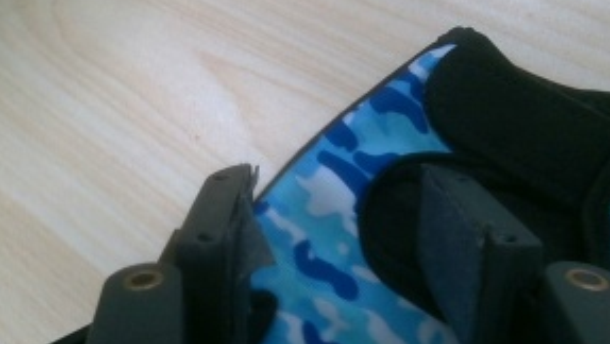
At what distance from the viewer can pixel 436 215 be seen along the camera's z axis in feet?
0.278

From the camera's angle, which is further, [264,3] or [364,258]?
[264,3]

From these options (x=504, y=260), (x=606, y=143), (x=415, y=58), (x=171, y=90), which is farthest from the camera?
(x=171, y=90)

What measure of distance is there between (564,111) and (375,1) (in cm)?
6.7

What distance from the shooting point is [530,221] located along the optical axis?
0.106 metres

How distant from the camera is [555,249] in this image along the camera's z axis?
0.103 metres

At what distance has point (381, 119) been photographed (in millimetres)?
118

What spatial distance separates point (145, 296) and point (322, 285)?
2.05 inches

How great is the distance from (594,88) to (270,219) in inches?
3.75

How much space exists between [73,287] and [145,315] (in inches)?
3.08

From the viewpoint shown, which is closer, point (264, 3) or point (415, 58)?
point (415, 58)

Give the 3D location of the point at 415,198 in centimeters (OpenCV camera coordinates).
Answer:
(2.7, 0.6, 11.4)

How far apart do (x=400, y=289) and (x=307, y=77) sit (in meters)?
0.068

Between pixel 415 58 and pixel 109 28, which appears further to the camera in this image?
pixel 109 28

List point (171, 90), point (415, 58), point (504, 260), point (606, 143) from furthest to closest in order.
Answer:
point (171, 90) > point (415, 58) > point (606, 143) > point (504, 260)

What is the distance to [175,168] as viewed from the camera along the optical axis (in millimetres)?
133

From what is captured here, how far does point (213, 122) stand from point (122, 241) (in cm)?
4.3

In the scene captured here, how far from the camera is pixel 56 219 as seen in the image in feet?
0.431

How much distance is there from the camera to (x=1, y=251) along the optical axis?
130mm

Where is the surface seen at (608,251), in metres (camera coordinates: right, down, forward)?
(0.064, 0.017, 0.098)

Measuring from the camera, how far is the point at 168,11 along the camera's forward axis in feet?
0.503

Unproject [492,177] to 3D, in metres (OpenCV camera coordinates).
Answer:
(0.044, 0.001, 0.110)

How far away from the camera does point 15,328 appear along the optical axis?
122mm
